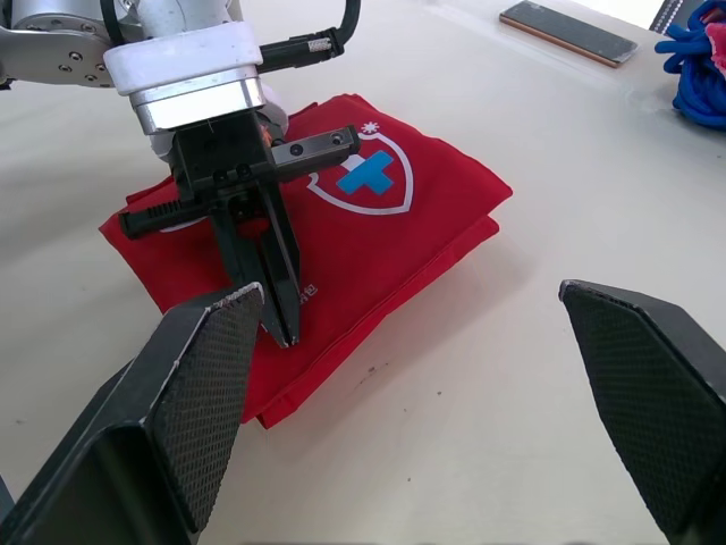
### between point (x=433, y=206) and point (x=150, y=48) which is further from camera
Return JSON.
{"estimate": "point (x=433, y=206)"}

### between point (x=167, y=153) and point (x=165, y=527) which is further from camera
Return JSON.
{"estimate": "point (x=167, y=153)"}

### between point (x=600, y=394) and point (x=332, y=526) which is further from camera
Return JSON.
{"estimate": "point (x=332, y=526)"}

### From the camera, how far is the red fabric at (x=396, y=243) in inches? Return JSON.
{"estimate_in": 9.3}

### How far into the scene is point (x=368, y=438), counting from the camera in inches? Return JSON.
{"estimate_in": 8.5}

### For the log: distance between point (x=433, y=206) and the red fabric at (x=396, y=243) in inches? Return JSON.
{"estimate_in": 1.3}

